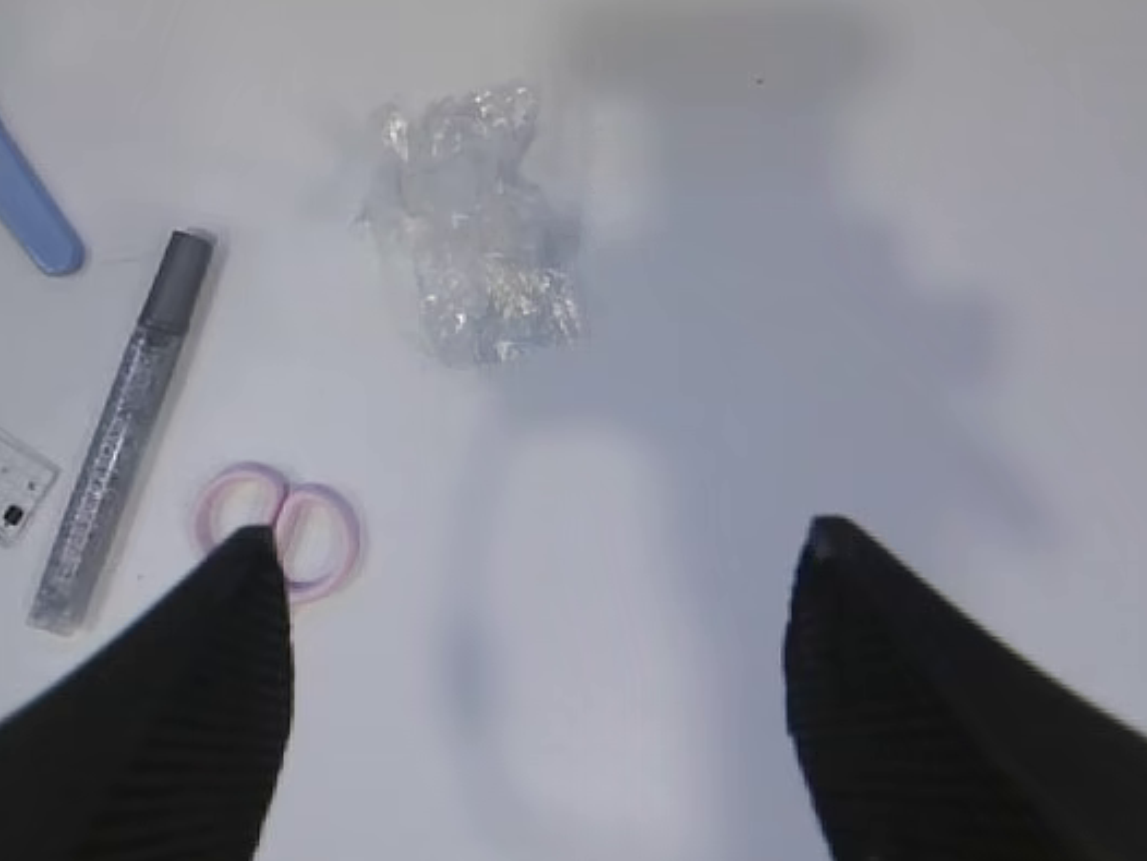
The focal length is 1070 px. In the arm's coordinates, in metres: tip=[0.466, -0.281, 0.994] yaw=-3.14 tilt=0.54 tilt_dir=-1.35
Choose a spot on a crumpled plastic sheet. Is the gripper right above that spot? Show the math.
Crumpled plastic sheet: at (469, 227)
Going straight down, the gripper lands at: (608, 477)
Offset right in the picture ≈ -0.044 m
Offset up in the picture ≈ 0.079 m
Picture right, in the arm's axes = (cos(yaw), sin(yaw)) = (cos(-3.14), sin(-3.14)) = (-1.000, -0.002)
Picture up, in the arm's axes = (-sin(yaw), cos(yaw)) = (0.002, -1.000)
Move = offset right × picture right + offset up × picture up = -0.044 × (-1.000, -0.002) + 0.079 × (0.002, -1.000) = (0.044, -0.079) m
Goal = tip + move = (0.466, -0.281) + (0.044, -0.079) = (0.510, -0.360) m
Distance to move = √(0.044² + (-0.079)²) = 0.090 m
Lined up (within 0.02 m)? 0.090 ≥ 0.02, so no
